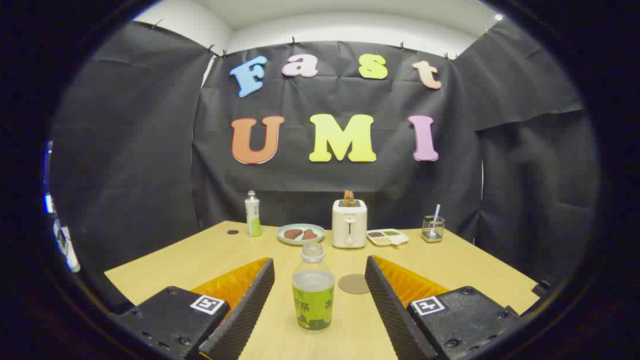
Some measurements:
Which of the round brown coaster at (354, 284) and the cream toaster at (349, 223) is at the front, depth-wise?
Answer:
round brown coaster
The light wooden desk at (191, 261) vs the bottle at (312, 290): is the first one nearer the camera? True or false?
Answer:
false
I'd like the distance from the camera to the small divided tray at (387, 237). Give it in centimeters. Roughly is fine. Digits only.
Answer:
65
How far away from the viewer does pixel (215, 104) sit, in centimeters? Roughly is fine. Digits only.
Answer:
91
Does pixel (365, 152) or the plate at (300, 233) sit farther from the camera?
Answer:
pixel (365, 152)
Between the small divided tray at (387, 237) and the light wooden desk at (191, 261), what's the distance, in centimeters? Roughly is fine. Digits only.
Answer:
66
